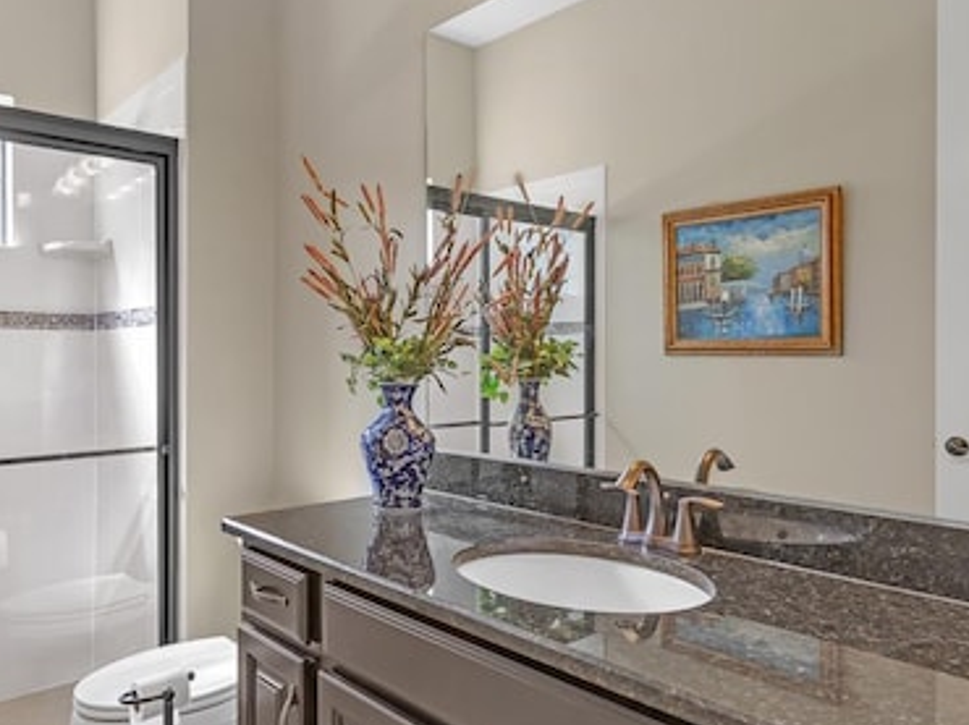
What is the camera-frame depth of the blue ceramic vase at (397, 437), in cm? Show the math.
Edge pixels: (397, 381), (397, 508)
Actual size across the view ≈ 29.3 cm
Size in the image = 508 - 381 = 127 px
Focal length ≈ 790 px
Distance from the camera = focal length · actual size / size in the image = 790 · 29.3 / 127 = 182.3 cm
